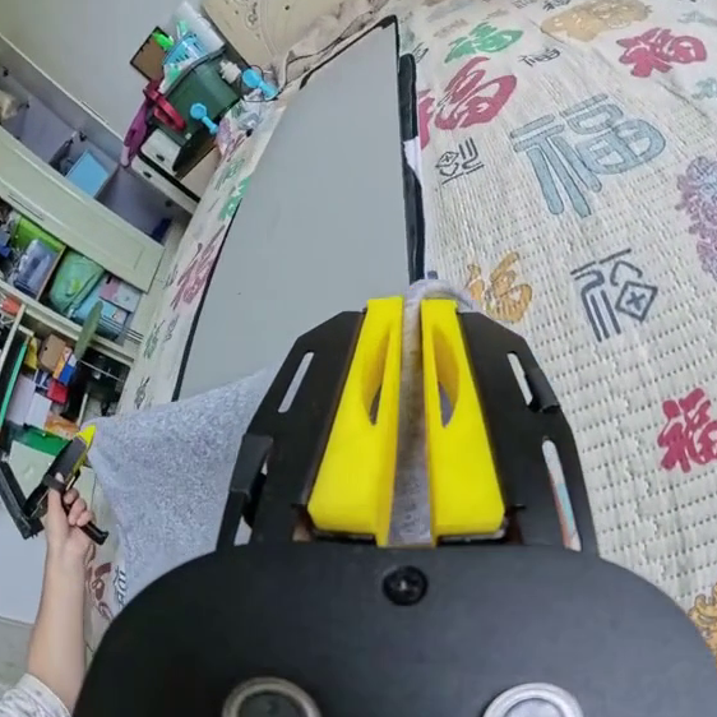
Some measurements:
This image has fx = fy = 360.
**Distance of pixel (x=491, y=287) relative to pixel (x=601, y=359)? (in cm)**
15.4cm

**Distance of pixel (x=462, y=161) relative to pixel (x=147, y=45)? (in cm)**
308.2cm

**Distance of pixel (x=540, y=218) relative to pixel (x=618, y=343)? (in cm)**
19.2cm

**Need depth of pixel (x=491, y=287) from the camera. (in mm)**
396mm

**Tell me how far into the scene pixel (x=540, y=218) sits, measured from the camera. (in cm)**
38.5cm

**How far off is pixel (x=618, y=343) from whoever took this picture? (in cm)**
28.5cm

